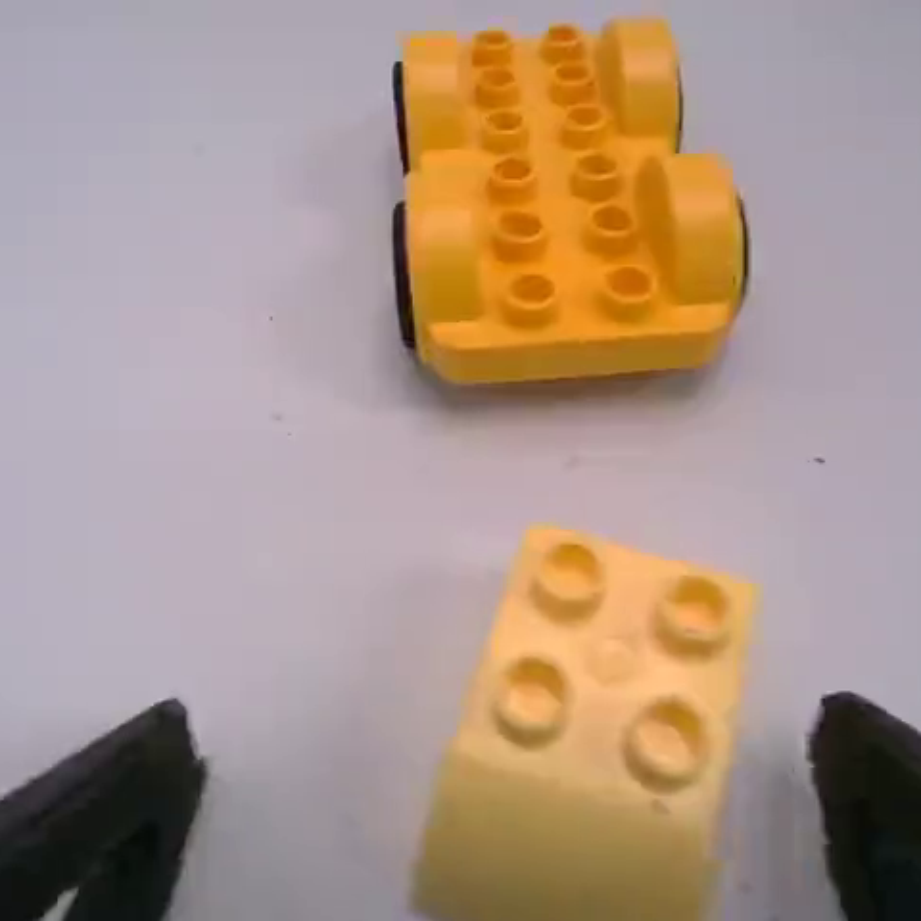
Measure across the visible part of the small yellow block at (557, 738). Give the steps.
True span ≈ 2.8 cm
Opposite edges: (463, 715), (726, 779)
Span in pixels = √((726 - 463)² + (779 - 715)²) = 271 px
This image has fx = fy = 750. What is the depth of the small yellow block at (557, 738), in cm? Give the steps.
Distance = focal length · true span / span in pixels = 750 · 2.8 / 271 = 7.7 cm
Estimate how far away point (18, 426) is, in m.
0.139
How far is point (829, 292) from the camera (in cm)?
15.6
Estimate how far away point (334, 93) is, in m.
0.199
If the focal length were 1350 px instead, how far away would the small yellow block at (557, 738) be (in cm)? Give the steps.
Distance = focal length · true span / span in pixels = 1350 · 2.8 / 271 = 13.9 cm
